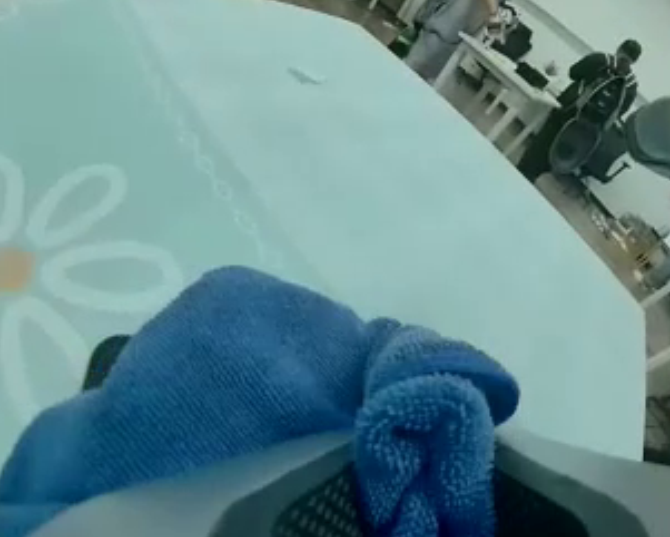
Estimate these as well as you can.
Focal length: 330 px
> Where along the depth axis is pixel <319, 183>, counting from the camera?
26.3 cm.
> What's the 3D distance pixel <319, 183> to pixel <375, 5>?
576.3 cm.
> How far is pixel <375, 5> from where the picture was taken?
439.1 cm.
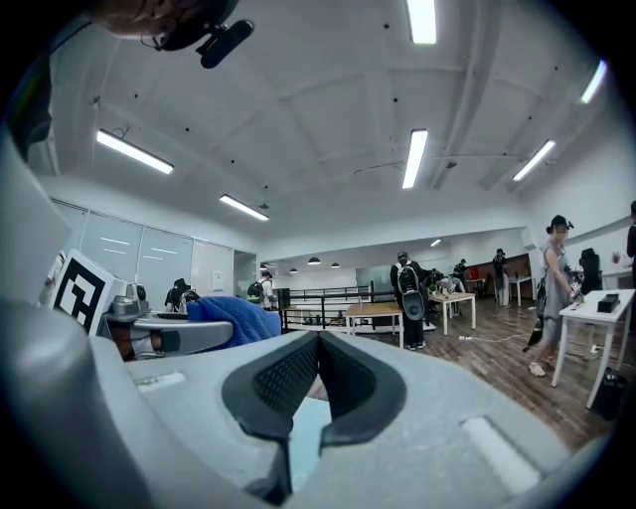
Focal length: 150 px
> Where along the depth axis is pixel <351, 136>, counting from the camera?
216.6 cm.
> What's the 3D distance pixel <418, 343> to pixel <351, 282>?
439.7 cm.
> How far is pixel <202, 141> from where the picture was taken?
178.2 cm.
